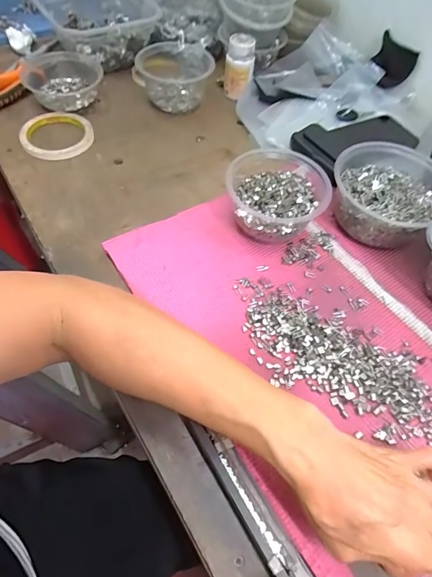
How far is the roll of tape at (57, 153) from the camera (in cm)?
54.8
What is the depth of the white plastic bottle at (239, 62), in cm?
60.7
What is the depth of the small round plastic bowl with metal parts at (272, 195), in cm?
45.0
